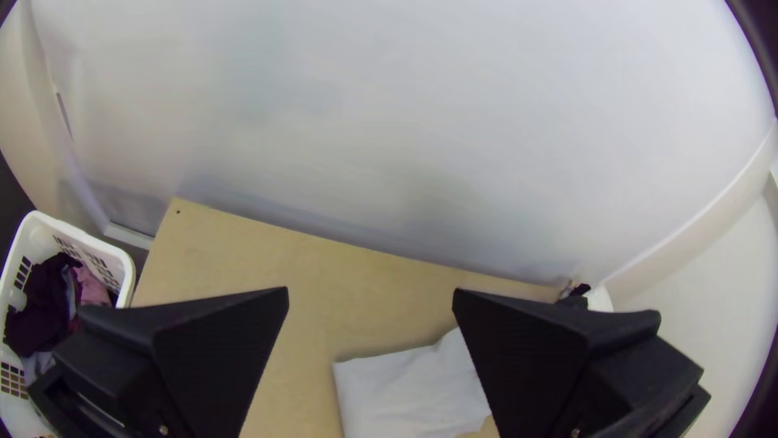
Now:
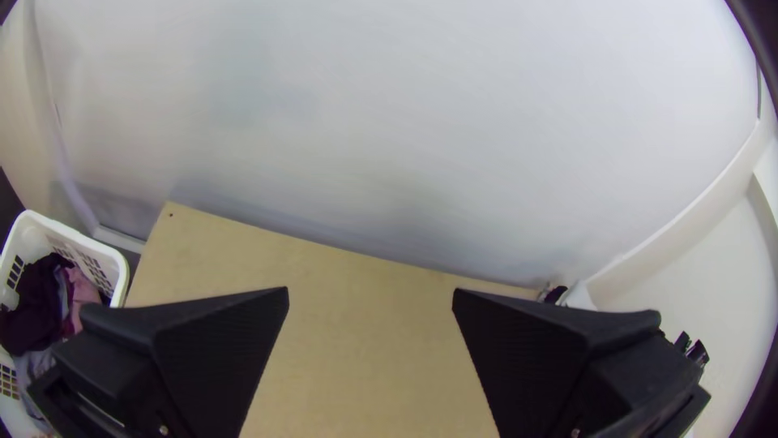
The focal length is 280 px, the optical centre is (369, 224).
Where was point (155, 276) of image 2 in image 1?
[162, 275]
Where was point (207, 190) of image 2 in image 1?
[216, 185]
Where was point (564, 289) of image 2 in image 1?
[587, 287]
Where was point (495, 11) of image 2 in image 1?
out of view
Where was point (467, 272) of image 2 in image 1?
[487, 270]
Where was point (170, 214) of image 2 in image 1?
[177, 211]
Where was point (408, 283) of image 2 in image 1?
[426, 282]
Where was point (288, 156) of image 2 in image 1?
[300, 149]
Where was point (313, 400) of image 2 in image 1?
[324, 405]
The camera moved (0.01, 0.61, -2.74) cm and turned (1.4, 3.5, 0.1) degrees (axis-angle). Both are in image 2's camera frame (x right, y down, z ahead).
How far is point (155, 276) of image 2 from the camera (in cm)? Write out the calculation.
Same point in image 1: (162, 275)
Lens distortion: too large to triangulate
Depth by eye: about 35.9 cm
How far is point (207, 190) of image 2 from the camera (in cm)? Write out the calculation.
Same point in image 1: (216, 185)
Lens distortion: too large to triangulate
Depth by eye: about 52.0 cm
